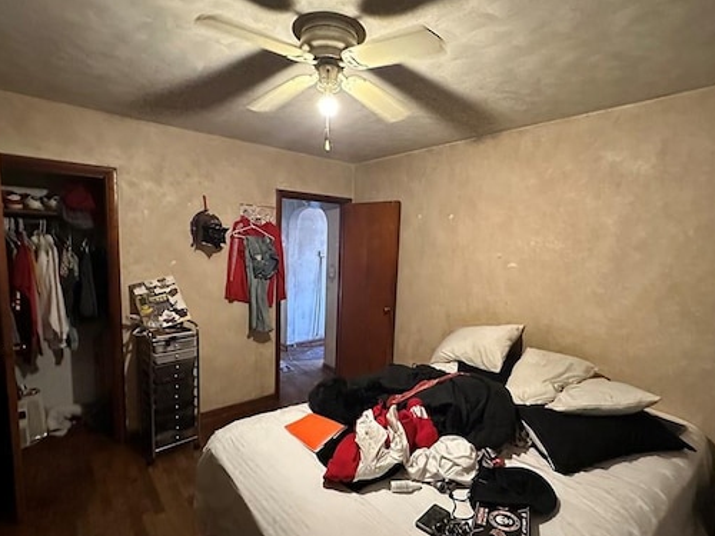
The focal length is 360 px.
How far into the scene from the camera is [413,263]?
10.6 feet

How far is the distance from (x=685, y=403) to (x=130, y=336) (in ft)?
11.5

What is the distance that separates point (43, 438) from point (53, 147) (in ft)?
6.89

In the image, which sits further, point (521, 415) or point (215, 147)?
point (215, 147)

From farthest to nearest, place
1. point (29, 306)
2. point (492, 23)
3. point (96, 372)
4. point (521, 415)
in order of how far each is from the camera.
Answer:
1. point (96, 372)
2. point (29, 306)
3. point (521, 415)
4. point (492, 23)

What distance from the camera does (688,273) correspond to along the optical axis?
179cm

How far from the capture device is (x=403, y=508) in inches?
47.5

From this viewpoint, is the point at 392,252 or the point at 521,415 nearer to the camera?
the point at 521,415

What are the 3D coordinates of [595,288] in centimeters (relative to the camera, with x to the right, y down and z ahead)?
(143, 12, 212)

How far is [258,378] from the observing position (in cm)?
336

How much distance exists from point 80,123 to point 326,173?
190 centimetres

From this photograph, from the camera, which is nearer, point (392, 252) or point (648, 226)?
point (648, 226)

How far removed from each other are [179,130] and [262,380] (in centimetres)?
221

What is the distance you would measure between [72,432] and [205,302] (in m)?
1.40

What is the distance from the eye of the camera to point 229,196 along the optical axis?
3073 mm

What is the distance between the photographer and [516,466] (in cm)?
148

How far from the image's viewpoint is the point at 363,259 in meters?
3.58

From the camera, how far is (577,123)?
7.22ft

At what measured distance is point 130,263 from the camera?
106 inches

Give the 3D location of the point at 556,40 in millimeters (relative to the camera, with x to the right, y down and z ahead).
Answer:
(779, -880, 1419)

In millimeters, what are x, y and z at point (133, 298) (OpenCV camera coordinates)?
(-1621, 226, 2695)

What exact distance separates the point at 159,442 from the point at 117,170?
190 cm

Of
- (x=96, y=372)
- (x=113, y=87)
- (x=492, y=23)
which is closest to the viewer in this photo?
(x=492, y=23)
